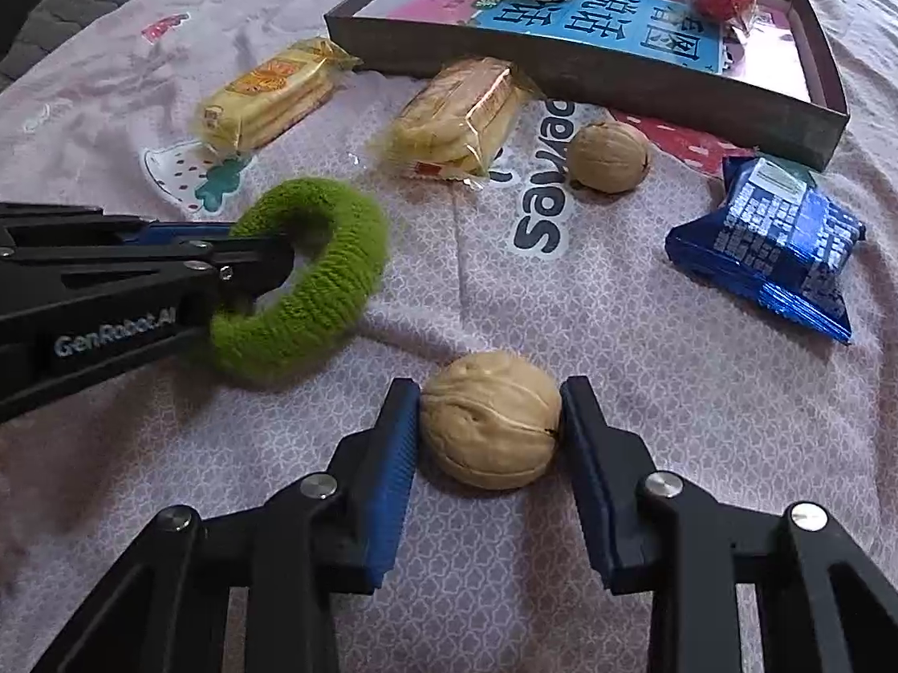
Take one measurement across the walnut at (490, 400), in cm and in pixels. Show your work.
True size ~ 3.4 cm
Endpoints: (490, 350), (490, 492)
Size in the image = 492 - 350 = 142 px
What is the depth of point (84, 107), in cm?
26.9
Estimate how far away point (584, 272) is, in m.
0.161
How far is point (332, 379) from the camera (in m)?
0.135
